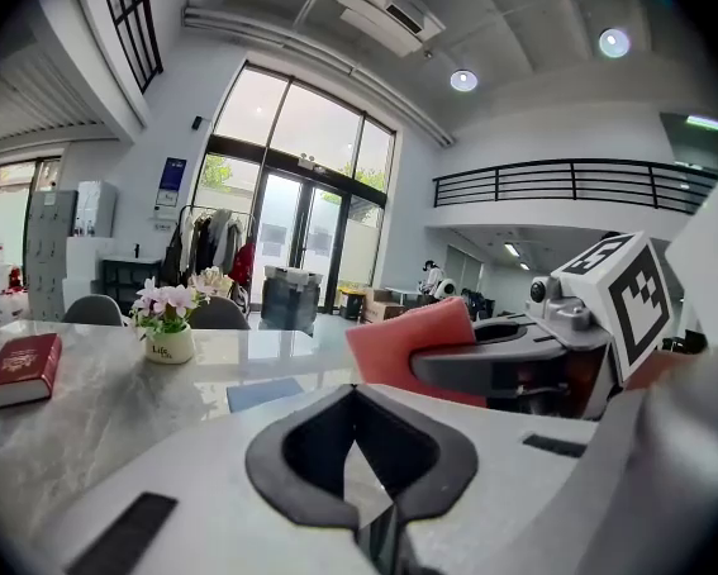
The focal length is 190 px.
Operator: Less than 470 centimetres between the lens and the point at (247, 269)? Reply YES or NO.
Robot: YES
